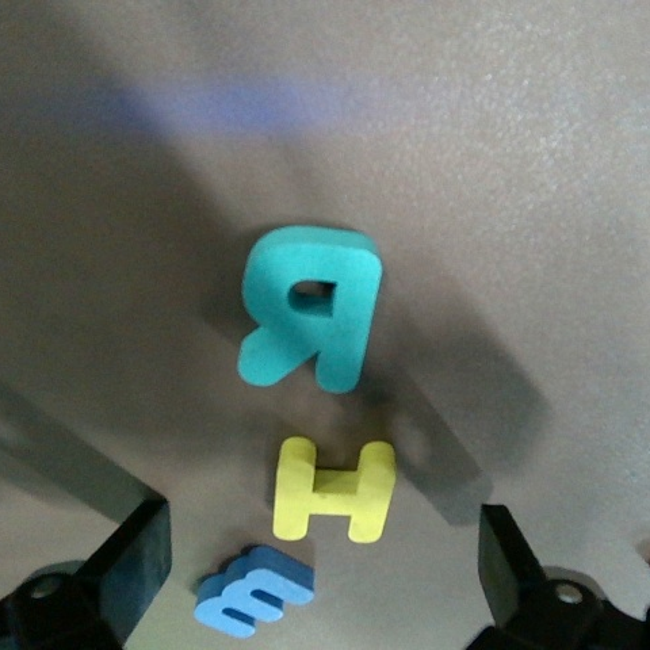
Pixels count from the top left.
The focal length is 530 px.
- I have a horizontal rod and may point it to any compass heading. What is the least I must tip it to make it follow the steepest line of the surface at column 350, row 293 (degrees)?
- ~1 degree
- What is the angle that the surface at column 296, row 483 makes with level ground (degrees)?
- ~7 degrees
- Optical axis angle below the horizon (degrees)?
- ~57 degrees
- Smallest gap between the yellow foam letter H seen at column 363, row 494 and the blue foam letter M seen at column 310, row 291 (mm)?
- ~22 millimeters
